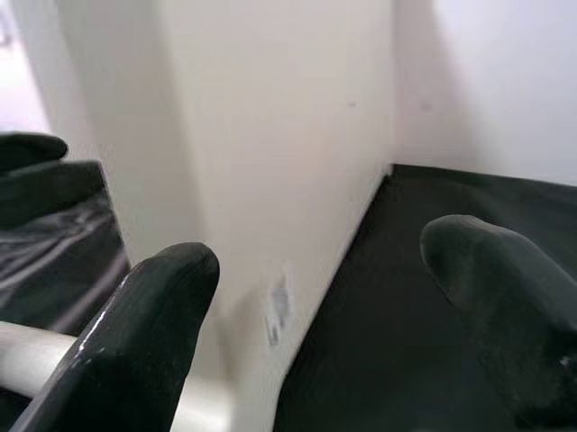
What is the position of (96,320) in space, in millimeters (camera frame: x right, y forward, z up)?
(-35, 66, -20)

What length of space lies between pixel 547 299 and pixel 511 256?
1.1 cm

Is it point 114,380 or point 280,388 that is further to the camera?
point 280,388

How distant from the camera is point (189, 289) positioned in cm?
8.0

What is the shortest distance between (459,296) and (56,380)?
81mm

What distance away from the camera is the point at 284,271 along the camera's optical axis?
19.3cm

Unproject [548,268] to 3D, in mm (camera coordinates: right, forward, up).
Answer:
(49, 69, -11)

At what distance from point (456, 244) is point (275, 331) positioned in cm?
12.9

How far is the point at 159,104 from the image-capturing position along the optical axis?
0.351 feet

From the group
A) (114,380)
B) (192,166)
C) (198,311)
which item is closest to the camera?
(114,380)

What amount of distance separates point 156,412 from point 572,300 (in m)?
0.075

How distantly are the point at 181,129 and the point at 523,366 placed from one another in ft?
0.337

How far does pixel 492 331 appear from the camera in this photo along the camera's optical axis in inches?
2.79

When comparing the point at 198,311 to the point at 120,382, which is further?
the point at 198,311

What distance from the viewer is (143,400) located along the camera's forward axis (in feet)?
0.203

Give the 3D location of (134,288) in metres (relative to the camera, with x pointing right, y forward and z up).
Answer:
(-0.031, 0.072, -0.015)

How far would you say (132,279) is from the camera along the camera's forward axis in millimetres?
75

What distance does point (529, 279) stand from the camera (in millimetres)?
66

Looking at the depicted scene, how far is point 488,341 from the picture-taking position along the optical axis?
2.83 inches

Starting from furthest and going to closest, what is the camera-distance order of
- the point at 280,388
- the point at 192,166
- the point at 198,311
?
1. the point at 280,388
2. the point at 192,166
3. the point at 198,311

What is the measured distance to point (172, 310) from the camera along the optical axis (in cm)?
7.2
